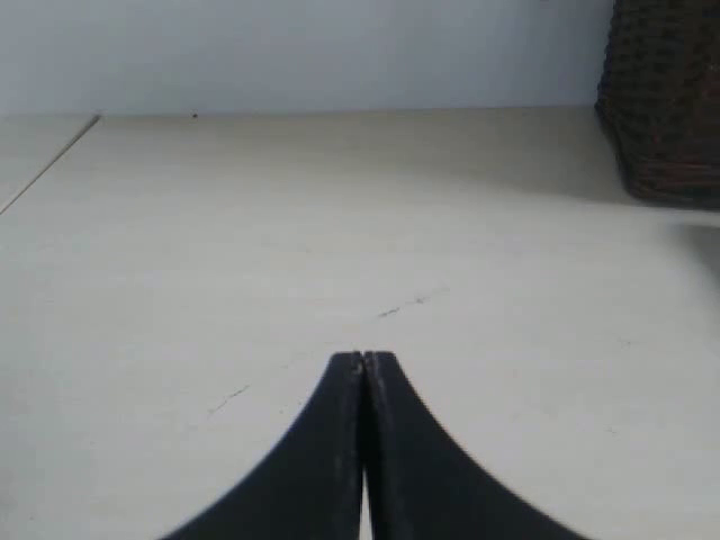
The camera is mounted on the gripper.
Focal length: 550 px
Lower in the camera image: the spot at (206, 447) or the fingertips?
the spot at (206, 447)
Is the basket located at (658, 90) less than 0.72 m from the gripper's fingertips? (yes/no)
yes
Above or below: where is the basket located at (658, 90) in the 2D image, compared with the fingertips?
above
